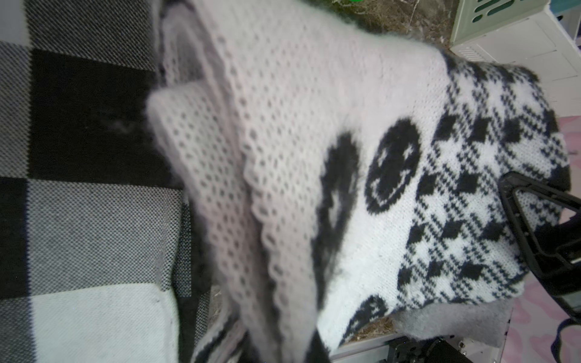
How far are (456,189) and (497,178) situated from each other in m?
0.045

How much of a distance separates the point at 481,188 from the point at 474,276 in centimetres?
7.5

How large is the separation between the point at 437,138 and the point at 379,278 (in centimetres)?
10.2

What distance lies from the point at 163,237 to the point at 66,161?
3.02 inches

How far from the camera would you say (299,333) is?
0.221 feet

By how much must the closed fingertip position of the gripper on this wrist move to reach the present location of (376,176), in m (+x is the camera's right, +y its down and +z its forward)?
(0.053, -0.053, 0.022)

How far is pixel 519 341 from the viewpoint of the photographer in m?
0.471

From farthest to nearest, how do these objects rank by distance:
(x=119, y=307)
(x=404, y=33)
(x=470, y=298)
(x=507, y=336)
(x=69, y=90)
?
(x=507, y=336)
(x=404, y=33)
(x=470, y=298)
(x=119, y=307)
(x=69, y=90)

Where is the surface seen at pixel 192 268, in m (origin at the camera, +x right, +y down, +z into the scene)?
(-0.080, 0.071, 0.175)

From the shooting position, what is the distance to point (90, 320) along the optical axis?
151 millimetres

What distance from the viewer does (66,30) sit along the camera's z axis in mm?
131

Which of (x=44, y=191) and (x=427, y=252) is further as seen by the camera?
(x=427, y=252)

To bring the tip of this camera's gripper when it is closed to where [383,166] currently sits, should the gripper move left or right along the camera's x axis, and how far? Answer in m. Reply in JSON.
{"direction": "right", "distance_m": 0.058}

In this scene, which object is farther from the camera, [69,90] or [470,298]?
[470,298]

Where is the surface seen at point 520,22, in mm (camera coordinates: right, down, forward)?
(255, -160, 219)

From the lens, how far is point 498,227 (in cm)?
17.5

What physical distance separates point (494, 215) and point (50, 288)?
34.4 cm

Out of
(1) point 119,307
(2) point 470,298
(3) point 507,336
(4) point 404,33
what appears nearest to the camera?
(1) point 119,307

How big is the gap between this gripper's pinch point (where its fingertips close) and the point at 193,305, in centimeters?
12.9

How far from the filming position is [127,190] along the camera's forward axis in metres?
0.149

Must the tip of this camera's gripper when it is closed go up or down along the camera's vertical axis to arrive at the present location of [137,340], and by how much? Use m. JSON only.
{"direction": "down", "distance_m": 0.070}

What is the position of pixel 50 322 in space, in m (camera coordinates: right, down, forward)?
(-0.165, 0.094, 0.143)

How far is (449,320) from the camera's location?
1.028ft

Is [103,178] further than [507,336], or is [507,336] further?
[507,336]

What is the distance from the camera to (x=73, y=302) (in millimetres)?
145

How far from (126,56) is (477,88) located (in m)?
0.250

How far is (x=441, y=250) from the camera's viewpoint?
0.553ft
